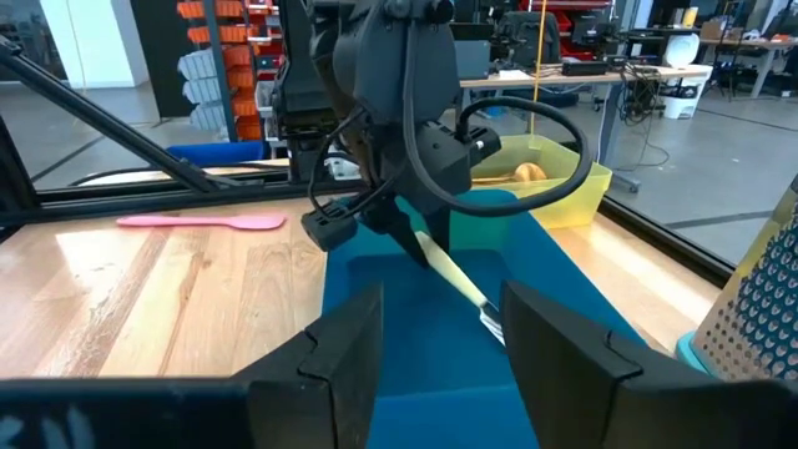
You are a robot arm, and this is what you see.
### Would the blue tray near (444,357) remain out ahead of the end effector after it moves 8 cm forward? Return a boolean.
True

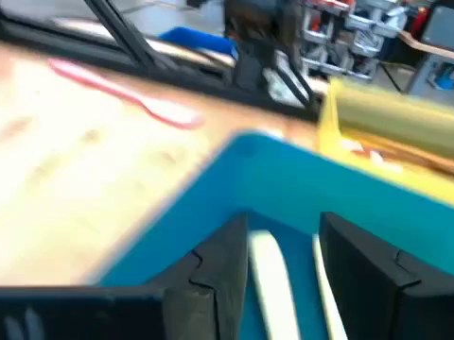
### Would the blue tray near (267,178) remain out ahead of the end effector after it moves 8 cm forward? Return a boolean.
True

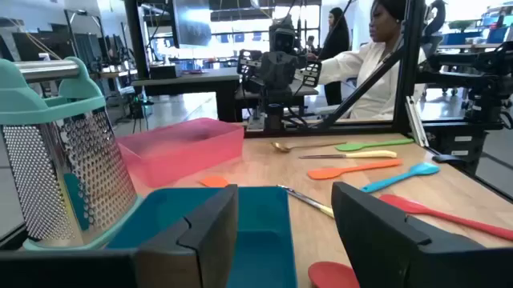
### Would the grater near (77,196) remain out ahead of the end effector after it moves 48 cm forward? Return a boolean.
False

